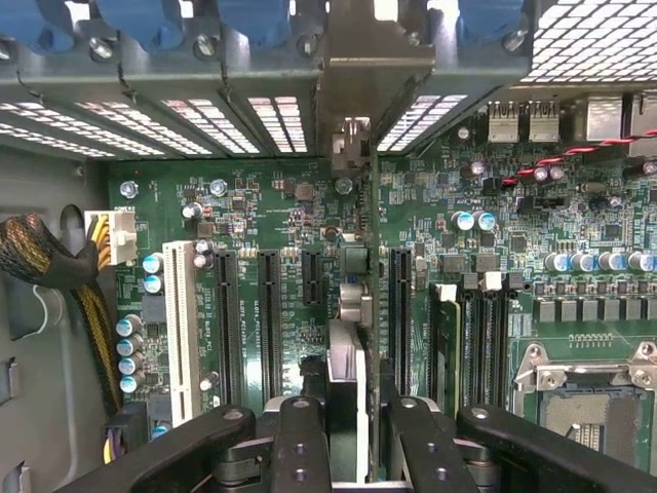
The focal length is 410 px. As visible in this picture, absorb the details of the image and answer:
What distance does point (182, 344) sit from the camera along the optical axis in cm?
18.3

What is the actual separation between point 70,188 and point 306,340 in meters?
0.123

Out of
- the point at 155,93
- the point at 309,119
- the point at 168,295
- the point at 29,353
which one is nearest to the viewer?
the point at 155,93

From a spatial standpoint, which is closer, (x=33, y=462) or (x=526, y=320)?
(x=33, y=462)

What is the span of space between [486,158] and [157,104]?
14.7 centimetres

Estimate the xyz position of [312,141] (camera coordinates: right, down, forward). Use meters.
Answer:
(-0.006, -0.042, 0.152)

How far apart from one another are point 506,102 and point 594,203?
0.069 metres

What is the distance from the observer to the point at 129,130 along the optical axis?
12.4 cm

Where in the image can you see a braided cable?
(42, 262)

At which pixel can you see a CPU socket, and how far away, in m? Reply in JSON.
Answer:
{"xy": [590, 395], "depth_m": 0.197}

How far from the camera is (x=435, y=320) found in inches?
7.29

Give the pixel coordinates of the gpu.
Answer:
[352,308]

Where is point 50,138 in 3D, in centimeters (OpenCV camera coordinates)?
(-9.0, -3.7, 13.0)

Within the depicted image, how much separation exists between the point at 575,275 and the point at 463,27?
16.2 cm

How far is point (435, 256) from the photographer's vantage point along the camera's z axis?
0.192 metres

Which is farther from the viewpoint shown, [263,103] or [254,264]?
[254,264]

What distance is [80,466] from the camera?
0.173m

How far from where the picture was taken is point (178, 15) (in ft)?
0.238

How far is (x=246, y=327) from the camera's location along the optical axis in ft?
0.634

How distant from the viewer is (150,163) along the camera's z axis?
187mm

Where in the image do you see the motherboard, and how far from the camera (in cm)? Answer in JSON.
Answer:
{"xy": [492, 256], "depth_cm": 19.0}
